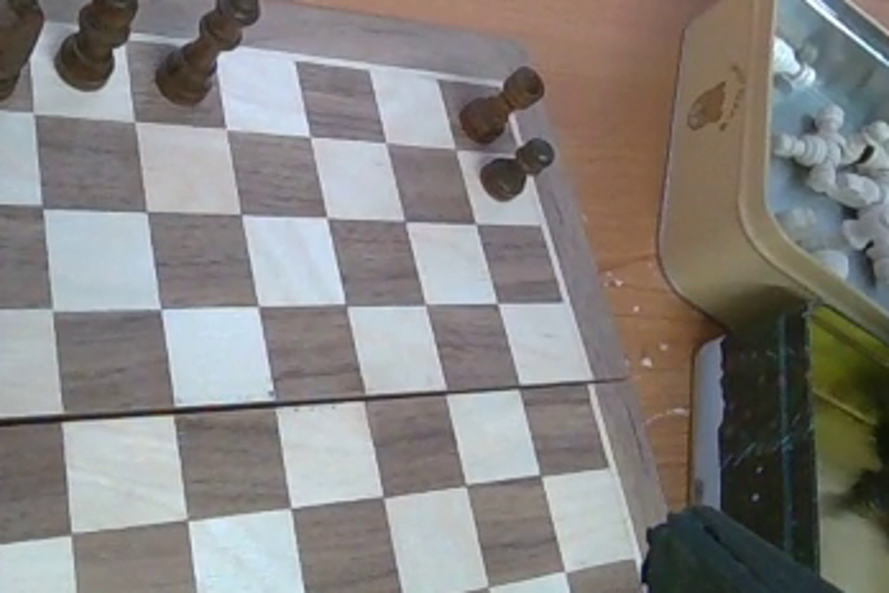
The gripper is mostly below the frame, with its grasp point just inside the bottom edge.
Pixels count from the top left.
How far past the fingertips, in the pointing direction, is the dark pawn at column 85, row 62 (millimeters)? 211 millimeters
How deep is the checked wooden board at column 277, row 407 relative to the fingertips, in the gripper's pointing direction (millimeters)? 163 millimeters
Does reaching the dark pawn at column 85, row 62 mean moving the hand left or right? left
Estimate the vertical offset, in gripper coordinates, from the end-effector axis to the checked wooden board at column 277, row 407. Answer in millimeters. down by 99 millimeters
